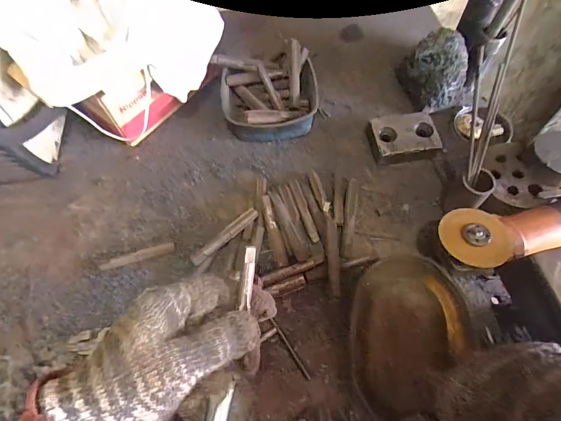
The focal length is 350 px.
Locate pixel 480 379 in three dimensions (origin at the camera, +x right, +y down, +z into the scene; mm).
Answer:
(134, 113, 228)

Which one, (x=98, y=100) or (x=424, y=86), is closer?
(x=98, y=100)

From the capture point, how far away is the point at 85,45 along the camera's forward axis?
18.10 inches

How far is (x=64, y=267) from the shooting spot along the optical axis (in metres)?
0.493

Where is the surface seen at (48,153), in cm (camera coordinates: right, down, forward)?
(-34.6, -8.5, 53.8)

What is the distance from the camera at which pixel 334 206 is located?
507 millimetres

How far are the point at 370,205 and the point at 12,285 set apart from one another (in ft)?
1.648

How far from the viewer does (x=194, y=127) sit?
1.919 feet

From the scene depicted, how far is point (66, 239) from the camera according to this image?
508 millimetres

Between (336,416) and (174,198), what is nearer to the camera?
(336,416)

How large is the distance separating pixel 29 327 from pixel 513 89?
124.8 centimetres

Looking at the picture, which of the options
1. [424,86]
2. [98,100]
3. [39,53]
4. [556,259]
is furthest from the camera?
[424,86]

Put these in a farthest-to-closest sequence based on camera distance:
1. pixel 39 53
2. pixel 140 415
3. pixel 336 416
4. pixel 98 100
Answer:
pixel 98 100 > pixel 39 53 > pixel 336 416 > pixel 140 415

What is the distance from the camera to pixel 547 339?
1.094 feet

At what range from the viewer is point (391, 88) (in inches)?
23.04

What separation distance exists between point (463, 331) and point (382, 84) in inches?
16.04

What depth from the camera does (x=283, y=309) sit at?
0.452 m

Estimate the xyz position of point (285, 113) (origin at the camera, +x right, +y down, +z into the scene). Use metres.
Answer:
(0.008, -0.146, 0.526)

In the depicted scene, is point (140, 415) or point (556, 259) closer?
point (140, 415)

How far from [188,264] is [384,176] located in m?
0.309

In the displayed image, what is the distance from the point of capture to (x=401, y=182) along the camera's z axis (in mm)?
516

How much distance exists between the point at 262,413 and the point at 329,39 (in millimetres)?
609

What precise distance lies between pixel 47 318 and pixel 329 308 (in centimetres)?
36.2
